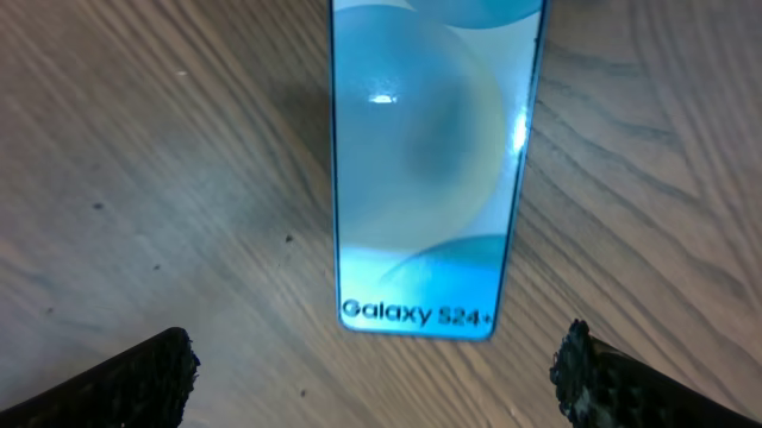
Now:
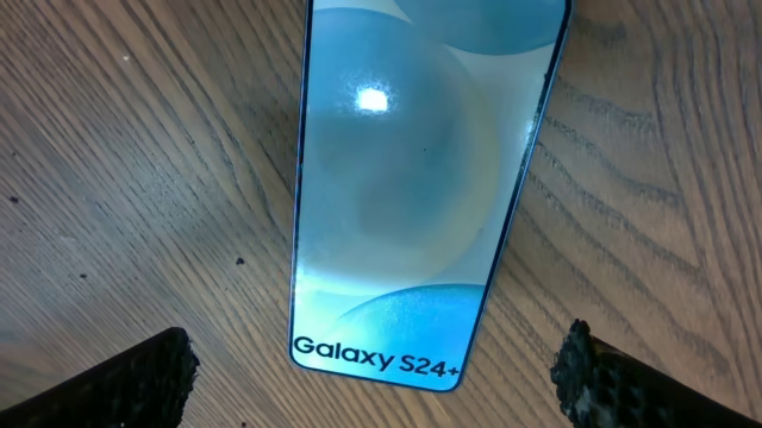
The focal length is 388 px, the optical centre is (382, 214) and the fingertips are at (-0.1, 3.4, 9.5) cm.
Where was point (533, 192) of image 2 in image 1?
[540, 145]
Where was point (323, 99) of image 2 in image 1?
[349, 88]
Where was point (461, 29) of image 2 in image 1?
[458, 9]
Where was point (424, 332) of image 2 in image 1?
[456, 283]
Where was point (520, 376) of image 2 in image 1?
[550, 321]
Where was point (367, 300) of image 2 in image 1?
[403, 259]
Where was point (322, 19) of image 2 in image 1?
[342, 18]
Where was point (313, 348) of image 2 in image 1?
[360, 310]
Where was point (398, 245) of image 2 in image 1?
[424, 207]
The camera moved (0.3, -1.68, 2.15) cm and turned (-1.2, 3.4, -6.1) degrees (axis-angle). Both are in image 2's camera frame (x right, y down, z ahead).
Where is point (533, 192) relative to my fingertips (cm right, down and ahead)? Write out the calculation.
In image 1: (540, 145)
Lens distortion: small
Without the rotation = (540, 145) rotated by (1.2, -3.4, 6.1) degrees = (521, 154)
Disparity in y = 154 - 192 = -38 px
Pixels from centre = 154 - 214 = -60 px
Depth = (focal length * move down - pixels from centre * move ahead) / disparity = (388 * (-1.68) - (-60) * 2.15) / (-38) = (-651.84 - (-129)) / (-38) = -522.84 / (-38) = 13.8 cm
Right of the camera = (x - centre x) * depth / focal length = (533 - 382) * 13.8 / 388 = 5.4 cm
Down from the camera = (y - centre y) * depth / focal length = (192 - 214) * 13.8 / 388 = -0.8 cm
Offset = (right, down, depth) - fingertips = (5.4, -0.8, 13.8) - (-0.1, 3.4, 9.5) = (5.5, -4.2, 4.3) cm
If I closed now, would that point be between the fingertips? no
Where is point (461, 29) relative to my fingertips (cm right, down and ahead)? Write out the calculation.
In image 1: (458, 9)
Lens distortion: small
Without the rotation = (458, 9) rotated by (1.2, -3.4, 6.1) degrees = (457, 9)
Disparity in y = 9 - 29 = -20 px
Pixels from centre = 9 - 214 = -205 px
Depth = (focal length * move down - pixels from centre * move ahead) / disparity = (388 * (-1.68) - (-205) * 2.15) / (-20) = (-651.84 - (-440.75)) / (-20) = -211.09 / (-20) = 10.6 cm
Right of the camera = (x - centre x) * depth / focal length = (461 - 382) * 10.6 / 388 = 2.2 cm
Down from the camera = (y - centre y) * depth / focal length = (29 - 214) * 10.6 / 388 = -5.1 cm
Offset = (right, down, depth) - fingertips = (2.2, -5.1, 10.6) - (-0.1, 3.4, 9.5) = (2.3, -8.5, 1.1) cm
If I closed now, would that point be between the fingertips? no
